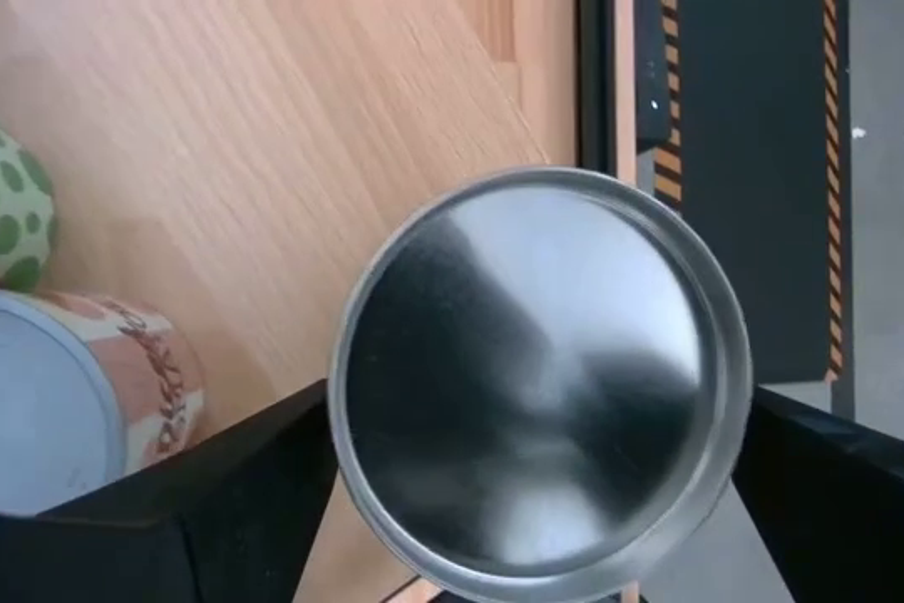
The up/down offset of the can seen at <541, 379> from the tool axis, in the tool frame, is 1 cm up.
